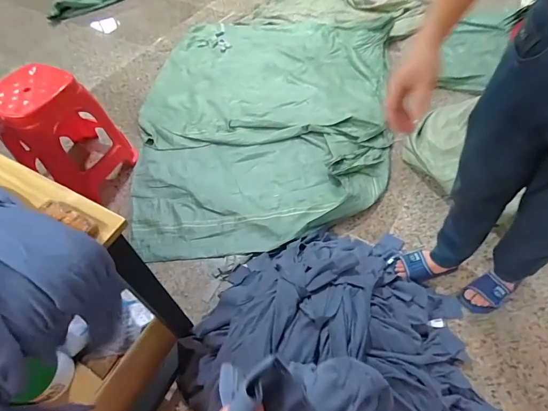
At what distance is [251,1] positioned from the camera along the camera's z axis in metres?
2.15

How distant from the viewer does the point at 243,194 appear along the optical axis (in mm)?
1451

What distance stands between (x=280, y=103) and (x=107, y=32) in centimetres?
122.2

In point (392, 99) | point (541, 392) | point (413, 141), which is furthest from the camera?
point (413, 141)

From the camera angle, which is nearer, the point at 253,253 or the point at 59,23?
the point at 253,253

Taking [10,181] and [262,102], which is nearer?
[10,181]

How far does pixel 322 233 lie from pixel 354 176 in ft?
0.96

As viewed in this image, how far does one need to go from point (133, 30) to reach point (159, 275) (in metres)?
1.56

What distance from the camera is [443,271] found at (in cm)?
118.9

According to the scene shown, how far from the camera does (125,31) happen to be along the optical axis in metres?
2.04

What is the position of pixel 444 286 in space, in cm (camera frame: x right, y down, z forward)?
(57.4, 27.4, 118.3)

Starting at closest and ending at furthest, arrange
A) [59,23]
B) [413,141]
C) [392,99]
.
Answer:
[392,99]
[413,141]
[59,23]

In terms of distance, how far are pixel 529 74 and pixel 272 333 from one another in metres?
0.70

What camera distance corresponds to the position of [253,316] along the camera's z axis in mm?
838

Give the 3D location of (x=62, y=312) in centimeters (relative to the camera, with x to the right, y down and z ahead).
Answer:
(-30.8, 15.6, 51.2)

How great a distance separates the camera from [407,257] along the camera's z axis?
1206mm

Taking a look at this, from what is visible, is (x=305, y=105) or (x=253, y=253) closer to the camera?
(x=253, y=253)

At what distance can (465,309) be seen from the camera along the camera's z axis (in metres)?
1.13

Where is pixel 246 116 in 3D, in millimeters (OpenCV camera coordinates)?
(-130, -419, 1656)

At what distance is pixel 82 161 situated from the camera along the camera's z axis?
5.371 feet

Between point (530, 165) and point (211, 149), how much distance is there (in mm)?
1202

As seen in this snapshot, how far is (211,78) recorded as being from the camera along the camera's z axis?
1813 mm

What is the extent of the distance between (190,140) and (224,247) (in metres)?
0.58
